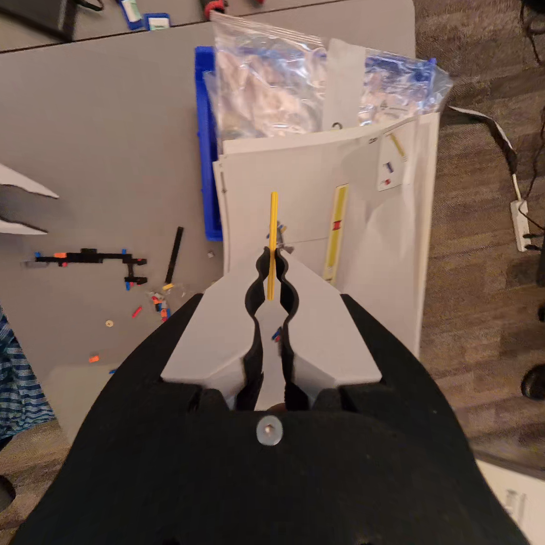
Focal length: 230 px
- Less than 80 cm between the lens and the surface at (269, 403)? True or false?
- True
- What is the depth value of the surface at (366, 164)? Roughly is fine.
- 19 cm
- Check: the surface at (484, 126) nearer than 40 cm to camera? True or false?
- False
